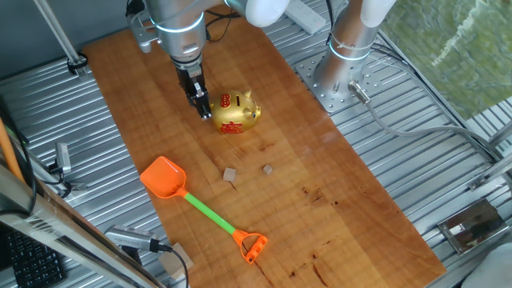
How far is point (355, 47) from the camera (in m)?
1.037
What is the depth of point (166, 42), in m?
0.718
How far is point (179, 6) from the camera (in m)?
0.637
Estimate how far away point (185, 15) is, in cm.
66.0
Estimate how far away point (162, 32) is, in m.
0.698
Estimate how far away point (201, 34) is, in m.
0.728
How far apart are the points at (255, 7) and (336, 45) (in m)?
0.510
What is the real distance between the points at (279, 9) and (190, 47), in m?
0.193
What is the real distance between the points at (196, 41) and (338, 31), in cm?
47.7
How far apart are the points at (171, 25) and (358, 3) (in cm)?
49.0
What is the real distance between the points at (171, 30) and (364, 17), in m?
0.507
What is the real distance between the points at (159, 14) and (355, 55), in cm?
61.7
